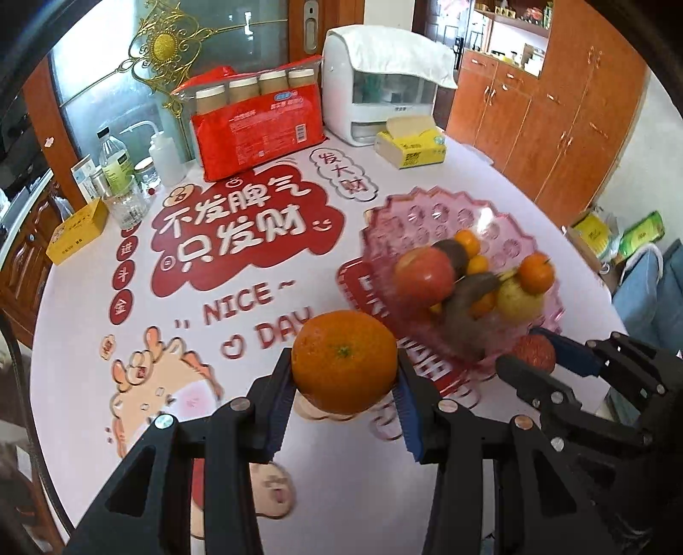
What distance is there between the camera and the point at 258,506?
18.5 centimetres

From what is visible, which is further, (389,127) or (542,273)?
(389,127)

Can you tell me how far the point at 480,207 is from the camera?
347 millimetres

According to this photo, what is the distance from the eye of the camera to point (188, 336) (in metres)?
0.284

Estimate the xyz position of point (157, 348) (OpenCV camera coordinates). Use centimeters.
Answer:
(-23.2, 7.5, 27.0)

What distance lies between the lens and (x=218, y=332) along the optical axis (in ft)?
0.951

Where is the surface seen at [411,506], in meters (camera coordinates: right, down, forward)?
(0.072, 0.217, 0.189)

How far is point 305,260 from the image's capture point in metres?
0.354

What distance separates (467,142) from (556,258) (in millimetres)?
1906

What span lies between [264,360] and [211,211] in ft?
0.963

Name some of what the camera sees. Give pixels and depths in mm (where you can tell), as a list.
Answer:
- white appliance (380, 94): 445 mm
- glass (124, 188)
- yellow carton (77, 231)
- yellow tissue box (410, 147): 465 mm
- red snack pack (256, 132): 429 mm
- orange mandarin (344, 367): 91 mm

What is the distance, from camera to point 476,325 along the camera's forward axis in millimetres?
224

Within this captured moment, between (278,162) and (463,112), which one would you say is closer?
(278,162)

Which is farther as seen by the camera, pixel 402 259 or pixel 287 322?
pixel 287 322

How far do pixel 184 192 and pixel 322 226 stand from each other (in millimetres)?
320

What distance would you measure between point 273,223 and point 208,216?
0.420ft

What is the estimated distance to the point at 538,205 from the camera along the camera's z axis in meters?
1.417

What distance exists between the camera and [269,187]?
0.449 meters
